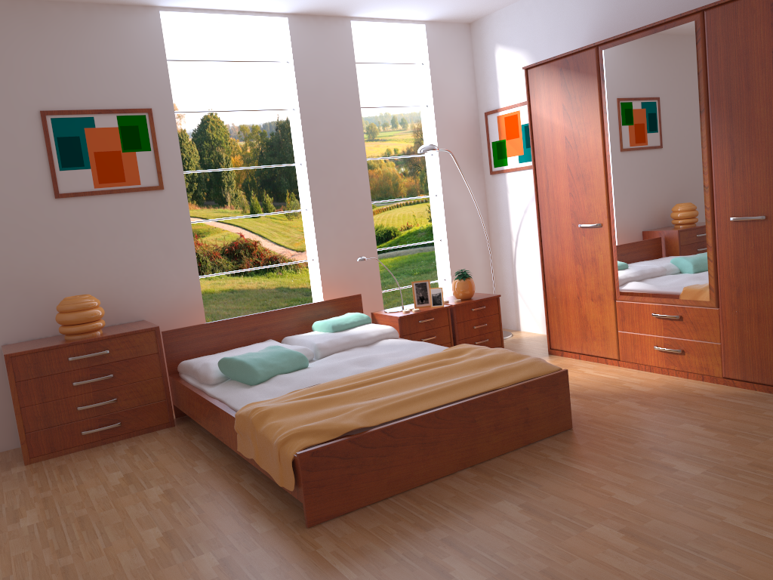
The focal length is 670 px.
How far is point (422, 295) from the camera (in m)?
4.761
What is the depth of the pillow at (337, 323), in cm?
453.3
